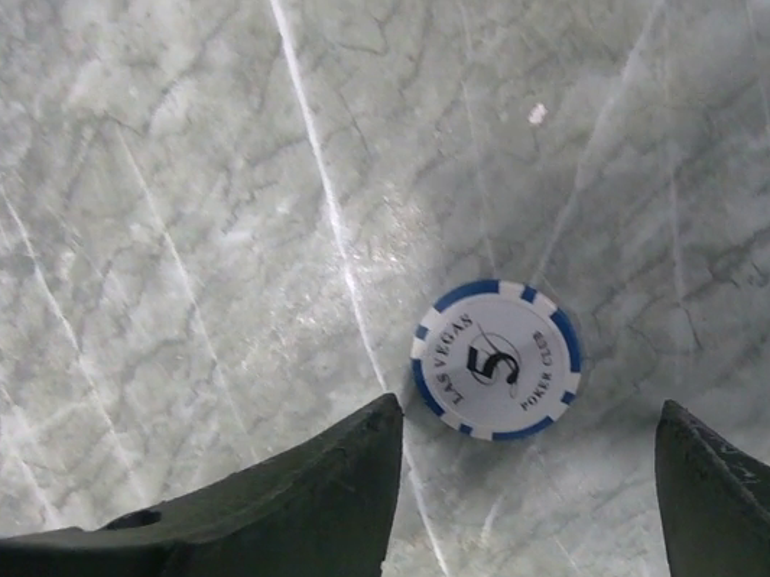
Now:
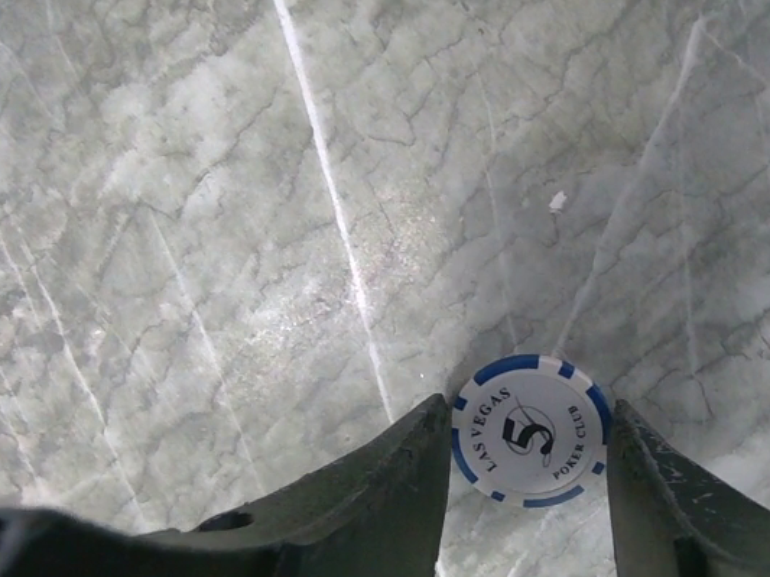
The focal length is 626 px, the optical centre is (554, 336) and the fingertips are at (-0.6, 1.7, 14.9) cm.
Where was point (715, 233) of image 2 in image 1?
[703, 149]
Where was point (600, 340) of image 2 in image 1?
[582, 264]
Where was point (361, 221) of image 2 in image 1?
[334, 137]
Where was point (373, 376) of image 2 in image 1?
[349, 302]
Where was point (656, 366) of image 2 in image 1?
[641, 293]
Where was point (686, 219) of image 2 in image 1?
[672, 133]
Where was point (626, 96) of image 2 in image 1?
out of view
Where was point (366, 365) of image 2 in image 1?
[341, 290]
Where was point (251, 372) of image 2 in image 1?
[225, 298]
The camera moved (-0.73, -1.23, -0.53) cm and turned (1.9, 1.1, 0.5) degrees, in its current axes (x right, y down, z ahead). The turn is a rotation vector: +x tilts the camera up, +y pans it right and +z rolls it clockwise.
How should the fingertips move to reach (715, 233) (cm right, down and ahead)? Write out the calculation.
Match in image 1: (703, 149)
Lens distortion: small
Without the rotation = (703, 149) rotated by (-1.9, -1.1, -0.5) degrees = (688, 171)
Disparity in y = 171 − 233 = -62 px
Pixels from centre = 171 − 336 = -165 px
Depth = (focal length × move down − pixels from centre × move ahead) / disparity = (626 × (-1.23) − (-165) × (-0.53)) / (-62) = (-769.98 − 87.45) / (-62) = -857.43 / (-62) = 13.8 cm
Right of the camera = (x − centre x) × depth / focal length = (715 − 554) × 13.8 / 626 = 3.5 cm
Down from the camera = (y − centre y) × depth / focal length = (233 − 336) × 13.8 / 626 = -2.3 cm
Offset = (right, down, depth) − fingertips = (3.5, -2.3, 13.8) − (-0.6, 1.7, 14.9) = (4.1, -4.0, -1.1) cm
Would the fingertips close on that exact spot? no
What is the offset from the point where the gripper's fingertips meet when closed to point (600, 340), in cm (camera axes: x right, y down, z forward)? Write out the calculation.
Match in image 1: (582, 264)
Lens distortion: small
Without the rotation = (582, 264) rotated by (-1.9, -1.1, -0.5) degrees = (569, 285)
Disparity in y = 285 − 340 = -55 px
Pixels from centre = 285 − 336 = -51 px
Depth = (focal length × move down − pixels from centre × move ahead) / disparity = (626 × (-1.23) − (-51) × (-0.53)) / (-55) = (-769.98 − 27.03) / (-55) = -797.01 / (-55) = 14.5 cm
Right of the camera = (x − centre x) × depth / focal length = (600 − 554) × 14.5 / 626 = 1.1 cm
Down from the camera = (y − centre y) × depth / focal length = (340 − 336) × 14.5 / 626 = 0.1 cm
Offset = (right, down, depth) − fingertips = (1.1, 0.1, 14.5) − (-0.6, 1.7, 14.9) = (1.7, -1.6, -0.4) cm
Would the fingertips close on that exact spot? maybe
